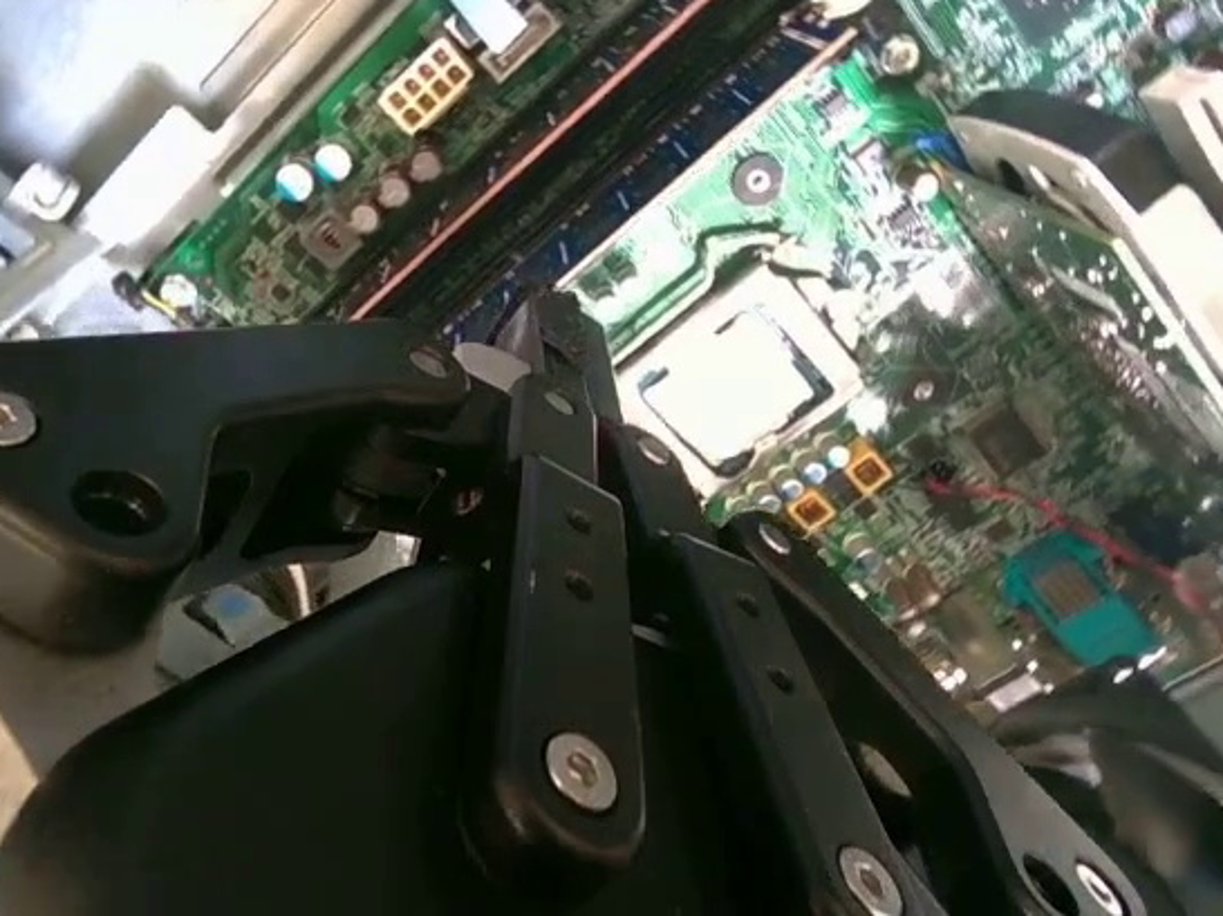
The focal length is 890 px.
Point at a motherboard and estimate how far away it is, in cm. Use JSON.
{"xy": [708, 144], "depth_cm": 16.7}
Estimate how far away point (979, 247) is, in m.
0.213
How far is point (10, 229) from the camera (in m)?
0.209
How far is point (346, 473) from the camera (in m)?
0.106
